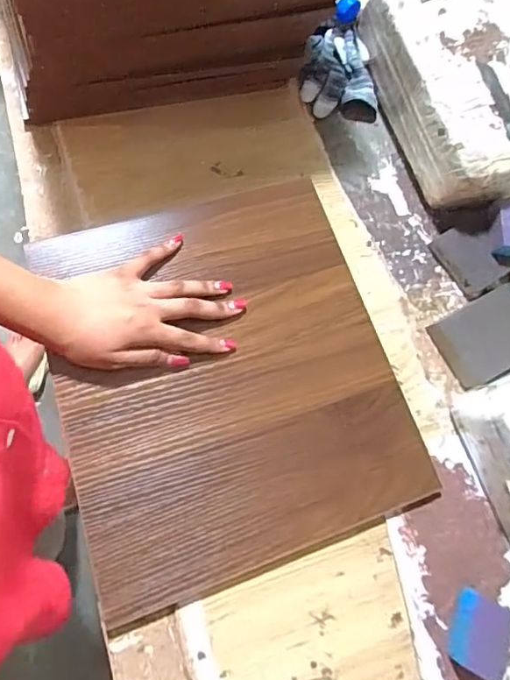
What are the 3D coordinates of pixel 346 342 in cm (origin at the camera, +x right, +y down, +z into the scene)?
(8.8, -0.5, 54.7)

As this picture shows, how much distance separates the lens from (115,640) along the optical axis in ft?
1.533

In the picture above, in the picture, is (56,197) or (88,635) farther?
(88,635)

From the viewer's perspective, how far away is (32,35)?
1.264 feet

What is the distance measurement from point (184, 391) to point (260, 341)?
8.9 centimetres

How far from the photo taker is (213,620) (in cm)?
49.1

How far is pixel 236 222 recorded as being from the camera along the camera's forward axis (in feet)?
1.760

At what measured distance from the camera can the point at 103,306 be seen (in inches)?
17.81

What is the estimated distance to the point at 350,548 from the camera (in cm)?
53.0

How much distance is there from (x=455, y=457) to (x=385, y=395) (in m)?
0.091

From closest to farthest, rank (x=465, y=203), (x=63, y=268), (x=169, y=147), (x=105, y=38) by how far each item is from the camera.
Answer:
(x=105, y=38), (x=63, y=268), (x=169, y=147), (x=465, y=203)

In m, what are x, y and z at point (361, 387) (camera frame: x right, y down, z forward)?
(0.099, 0.038, 0.542)

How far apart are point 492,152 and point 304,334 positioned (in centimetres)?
26.5

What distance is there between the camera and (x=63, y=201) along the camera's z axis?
50.6 centimetres

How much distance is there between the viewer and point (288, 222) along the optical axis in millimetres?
552

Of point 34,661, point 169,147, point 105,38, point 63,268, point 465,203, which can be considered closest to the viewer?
point 105,38

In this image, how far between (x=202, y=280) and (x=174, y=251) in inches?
1.64

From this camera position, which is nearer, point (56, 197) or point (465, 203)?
point (56, 197)

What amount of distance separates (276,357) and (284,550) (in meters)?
0.162

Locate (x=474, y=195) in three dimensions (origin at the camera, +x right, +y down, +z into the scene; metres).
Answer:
(0.242, -0.167, 0.586)

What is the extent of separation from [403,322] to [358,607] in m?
0.265

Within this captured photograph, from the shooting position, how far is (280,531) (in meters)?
0.503
